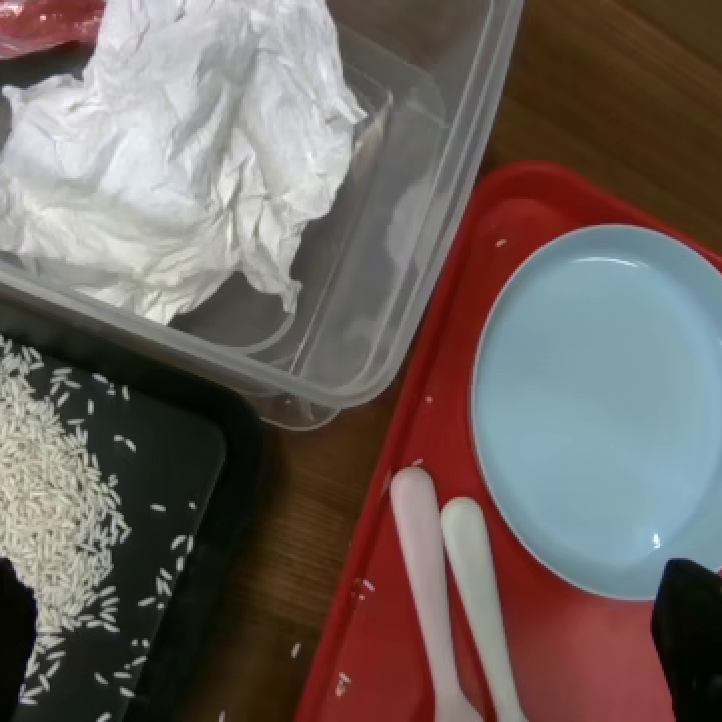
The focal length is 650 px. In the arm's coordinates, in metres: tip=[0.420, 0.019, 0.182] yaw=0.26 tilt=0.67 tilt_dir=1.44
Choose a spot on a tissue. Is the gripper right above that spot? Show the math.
Tissue: at (175, 159)
Spot straight below the gripper: (211, 506)
Gap right in the picture ≈ -0.023 m
Gap up in the picture ≈ 0.130 m
Picture right, in the arm's axes = (cos(yaw), sin(yaw)) = (cos(0.26), sin(0.26)) = (0.966, 0.257)
Picture up, in the arm's axes = (-sin(yaw), cos(yaw)) = (-0.257, 0.966)
Move = gap right · picture right + gap up · picture up = -0.023 · (0.966, 0.257) + 0.130 · (-0.257, 0.966) = (-0.056, 0.120) m
Goal = tip + move = (0.420, 0.019) + (-0.056, 0.120) = (0.364, 0.139) m
Distance to move = √((-0.056)² + 0.120²) = 0.132 m
Lined up (within 0.02 m)? 0.132 ≥ 0.02, so no
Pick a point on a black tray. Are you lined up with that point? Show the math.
Black tray: at (193, 470)
Spot straight below the gripper: (211, 506)
Gap right in the picture ≈ -0.008 m
Gap up in the picture ≈ 0.014 m
Picture right, in the arm's axes = (cos(yaw), sin(yaw)) = (cos(0.26), sin(0.26)) = (0.966, 0.257)
Picture up, in the arm's axes = (-sin(yaw), cos(yaw)) = (-0.257, 0.966)
Move = gap right · picture right + gap up · picture up = -0.008 · (0.966, 0.257) + 0.014 · (-0.257, 0.966) = (-0.011, 0.011) m
Goal = tip + move = (0.420, 0.019) + (-0.011, 0.011) = (0.409, 0.030) m
Distance to move = √((-0.011)² + 0.011²) = 0.016 m
Lined up (within 0.02 m)? 0.016 < 0.02, so yes
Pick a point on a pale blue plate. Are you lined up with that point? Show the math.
Pale blue plate: at (626, 400)
Spot straight below the gripper: (211, 506)
Gap right in the picture ≈ 0.213 m
Gap up in the picture ≈ 0.053 m
Picture right, in the arm's axes = (cos(yaw), sin(yaw)) = (cos(0.26), sin(0.26)) = (0.966, 0.257)
Picture up, in the arm's axes = (-sin(yaw), cos(yaw)) = (-0.257, 0.966)
Move = gap right · picture right + gap up · picture up = 0.213 · (0.966, 0.257) + 0.053 · (-0.257, 0.966) = (0.192, 0.106) m
Goal = tip + move = (0.420, 0.019) + (0.192, 0.106) = (0.612, 0.125) m
Distance to move = √(0.192² + 0.106²) = 0.219 m
Lined up (within 0.02 m)? 0.219 ≥ 0.02, so no
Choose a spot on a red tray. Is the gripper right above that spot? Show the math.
Red tray: at (590, 678)
Spot straight below the gripper: (211, 506)
Gap right in the picture ≈ 0.186 m
Gap up in the picture ≈ -0.085 m
Picture right, in the arm's axes = (cos(yaw), sin(yaw)) = (cos(0.26), sin(0.26)) = (0.966, 0.257)
Picture up, in the arm's axes = (-sin(yaw), cos(yaw)) = (-0.257, 0.966)
Move = gap right · picture right + gap up · picture up = 0.186 · (0.966, 0.257) + (-0.085) · (-0.257, 0.966) = (0.202, -0.034) m
Goal = tip + move = (0.420, 0.019) + (0.202, -0.034) = (0.622, -0.015) m
Distance to move = √(0.202² + (-0.034)²) = 0.205 m
Lined up (within 0.02 m)? 0.205 ≥ 0.02, so no
